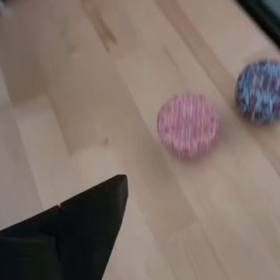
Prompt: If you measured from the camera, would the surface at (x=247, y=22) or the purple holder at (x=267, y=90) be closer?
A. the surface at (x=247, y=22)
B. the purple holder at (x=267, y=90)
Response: B.

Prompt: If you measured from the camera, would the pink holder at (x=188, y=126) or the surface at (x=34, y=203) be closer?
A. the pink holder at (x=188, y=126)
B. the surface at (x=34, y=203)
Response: A.

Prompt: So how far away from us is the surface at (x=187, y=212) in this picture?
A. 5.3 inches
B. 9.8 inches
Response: B.

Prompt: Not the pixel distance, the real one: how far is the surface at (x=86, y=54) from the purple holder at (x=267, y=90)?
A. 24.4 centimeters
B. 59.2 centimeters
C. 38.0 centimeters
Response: A.

